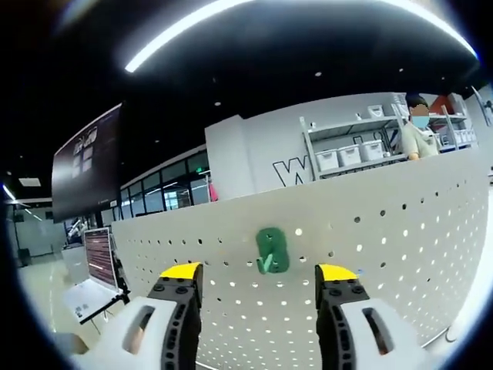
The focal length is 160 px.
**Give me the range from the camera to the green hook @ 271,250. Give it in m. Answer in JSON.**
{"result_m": 0.137}

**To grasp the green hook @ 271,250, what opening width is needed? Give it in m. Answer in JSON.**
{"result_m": 0.026}

